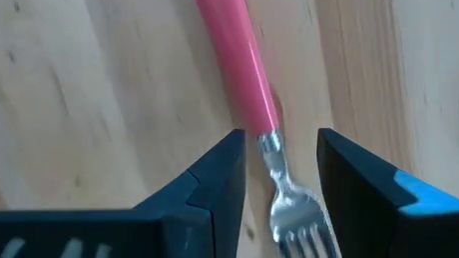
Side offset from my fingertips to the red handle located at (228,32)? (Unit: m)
left: 0.02 m
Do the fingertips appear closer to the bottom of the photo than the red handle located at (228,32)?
yes
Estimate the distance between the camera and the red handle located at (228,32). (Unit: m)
0.13 m
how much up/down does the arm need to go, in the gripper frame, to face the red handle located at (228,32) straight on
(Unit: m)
up: 0.03 m
